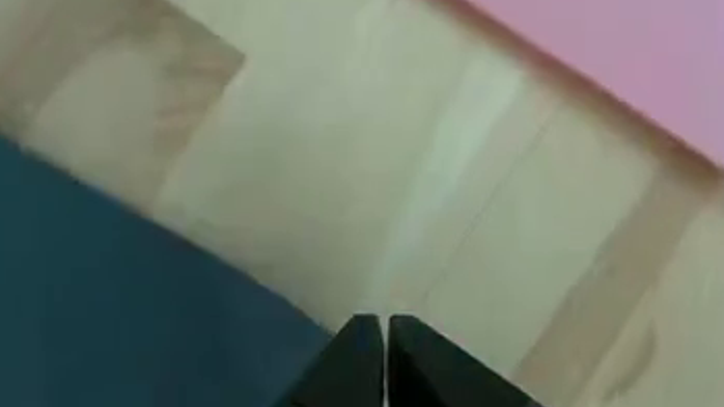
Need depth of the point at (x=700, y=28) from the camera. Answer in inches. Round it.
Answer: 5 in
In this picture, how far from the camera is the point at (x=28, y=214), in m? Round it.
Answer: 0.11 m
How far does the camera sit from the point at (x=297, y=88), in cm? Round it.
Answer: 13 cm
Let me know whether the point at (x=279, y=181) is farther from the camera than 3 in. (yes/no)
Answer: Yes
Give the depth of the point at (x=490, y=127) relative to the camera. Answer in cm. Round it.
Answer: 13 cm
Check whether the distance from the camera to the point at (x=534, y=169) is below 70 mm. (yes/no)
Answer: No
